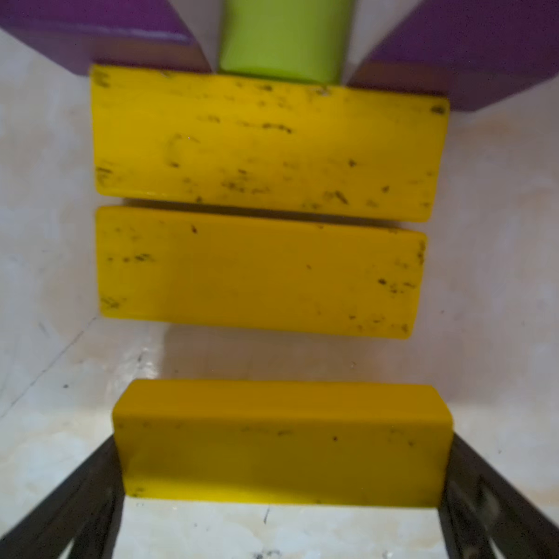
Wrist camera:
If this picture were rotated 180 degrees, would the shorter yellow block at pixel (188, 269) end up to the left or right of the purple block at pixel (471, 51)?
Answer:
Right
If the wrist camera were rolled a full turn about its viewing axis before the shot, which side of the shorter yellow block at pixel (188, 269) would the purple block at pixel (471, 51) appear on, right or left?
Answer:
Right
